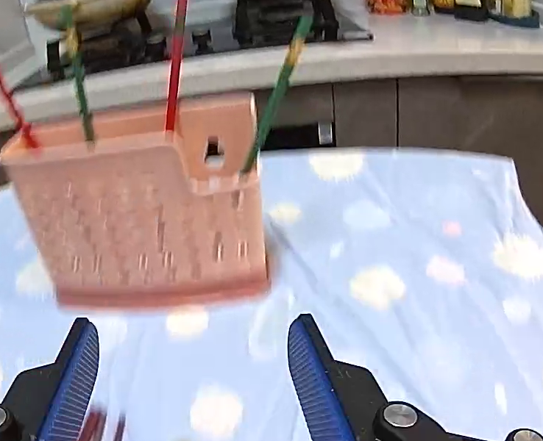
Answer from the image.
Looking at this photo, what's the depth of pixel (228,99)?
33.3 cm or so.
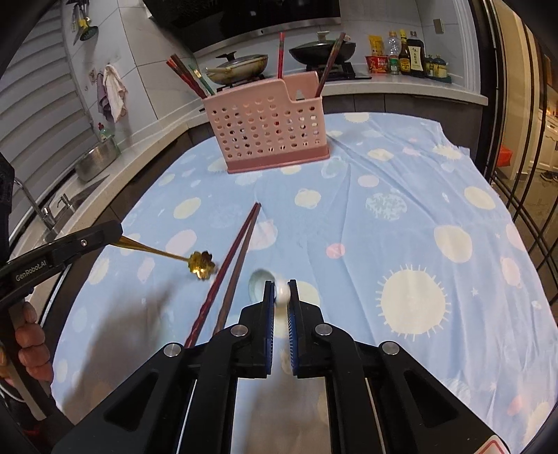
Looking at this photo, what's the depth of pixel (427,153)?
29.7 cm or so.
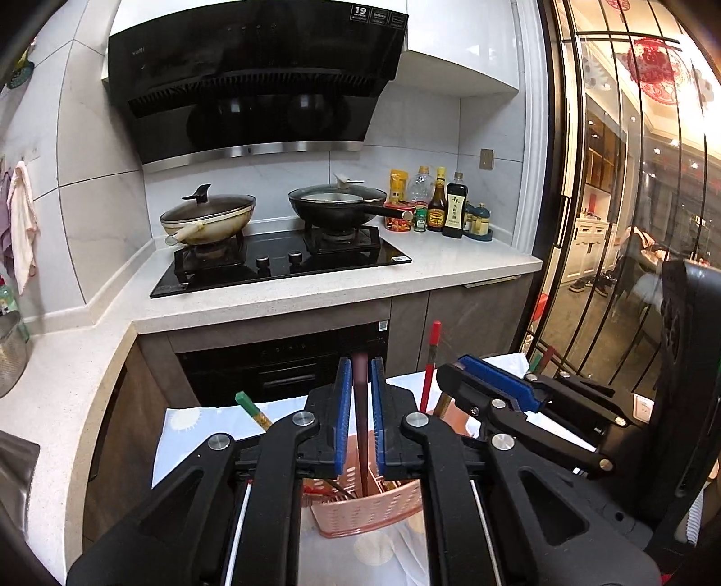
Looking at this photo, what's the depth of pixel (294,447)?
6.8 cm or so.
